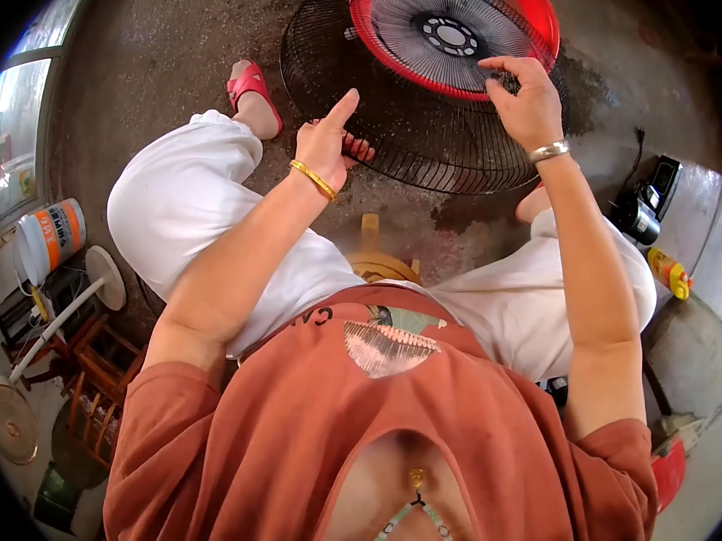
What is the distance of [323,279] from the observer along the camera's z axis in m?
0.401

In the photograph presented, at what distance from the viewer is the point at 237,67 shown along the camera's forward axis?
46.6cm

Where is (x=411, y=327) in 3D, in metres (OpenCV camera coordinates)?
(0.054, 0.062, 0.291)

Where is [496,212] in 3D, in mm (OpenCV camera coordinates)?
(351, -153, 652)

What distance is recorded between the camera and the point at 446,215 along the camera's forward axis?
678 millimetres

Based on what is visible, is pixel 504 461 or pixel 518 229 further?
pixel 518 229

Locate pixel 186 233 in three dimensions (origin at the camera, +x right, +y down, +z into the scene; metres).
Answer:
(-0.185, -0.040, 0.250)

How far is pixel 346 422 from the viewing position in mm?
169

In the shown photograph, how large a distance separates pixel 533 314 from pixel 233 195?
42.0 cm

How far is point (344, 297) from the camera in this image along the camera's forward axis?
35.4 centimetres

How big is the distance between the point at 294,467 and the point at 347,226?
62.7 cm

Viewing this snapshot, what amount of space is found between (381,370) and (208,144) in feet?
1.119

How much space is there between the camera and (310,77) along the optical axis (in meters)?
0.528

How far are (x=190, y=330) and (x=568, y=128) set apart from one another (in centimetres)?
93.4

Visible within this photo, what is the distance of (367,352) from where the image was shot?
217 mm

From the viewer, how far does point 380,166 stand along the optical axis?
2.116 ft

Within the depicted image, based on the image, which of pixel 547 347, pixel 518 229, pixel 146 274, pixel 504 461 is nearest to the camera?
pixel 504 461

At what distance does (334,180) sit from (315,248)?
0.472 ft

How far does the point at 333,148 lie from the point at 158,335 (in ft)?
0.859

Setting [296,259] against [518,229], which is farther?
[518,229]

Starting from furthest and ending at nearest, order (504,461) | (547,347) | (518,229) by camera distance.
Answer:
(518,229) > (547,347) > (504,461)

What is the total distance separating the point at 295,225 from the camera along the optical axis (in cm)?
27.4
